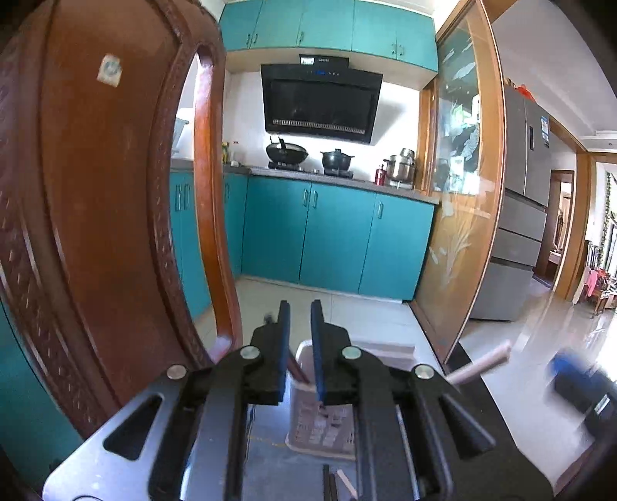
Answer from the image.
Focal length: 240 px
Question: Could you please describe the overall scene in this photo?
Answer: The photo looks into a home kitchen with glossy cabinets, a dark range hood and cookware on the counter. Carved brown wood fills the left side, and a decorated glass panel in a wooden frame stands to the right, with a tall grey refrigerator beyond it. Dark gripper jaws are in the foreground, with a pale slotted basket just behind them.

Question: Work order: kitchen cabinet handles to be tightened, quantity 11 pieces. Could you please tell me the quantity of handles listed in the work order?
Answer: 11 pieces

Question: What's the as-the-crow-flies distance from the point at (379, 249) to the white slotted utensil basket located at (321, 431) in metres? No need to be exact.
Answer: 1.4 meters

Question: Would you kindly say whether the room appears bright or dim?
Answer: It appears bright.

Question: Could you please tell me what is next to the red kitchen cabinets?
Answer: The cabinets are teal, not red.

